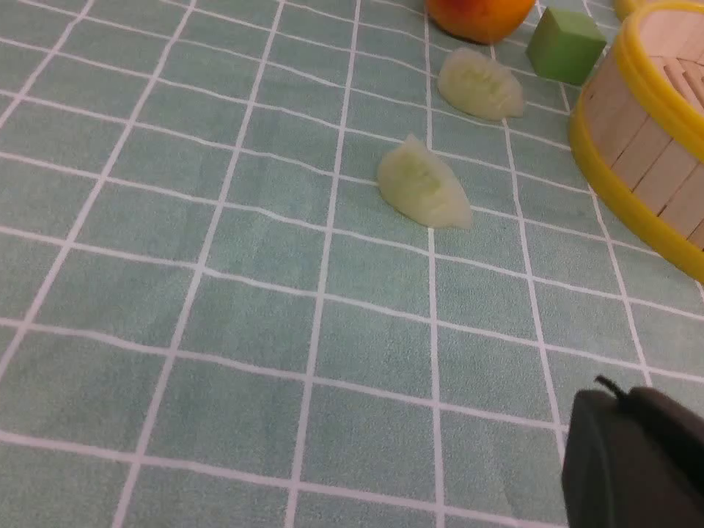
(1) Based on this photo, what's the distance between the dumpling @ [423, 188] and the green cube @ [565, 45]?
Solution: Approximately 193 mm.
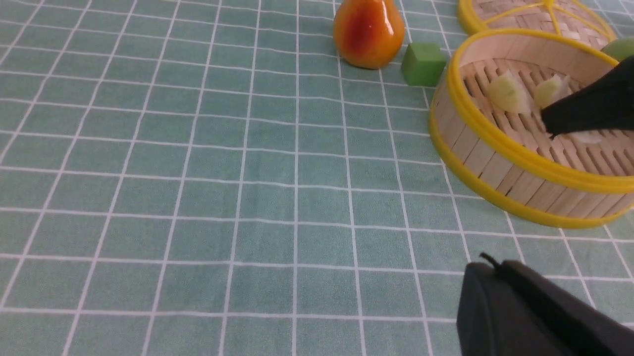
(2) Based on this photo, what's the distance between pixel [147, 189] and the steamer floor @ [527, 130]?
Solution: Approximately 356 mm.
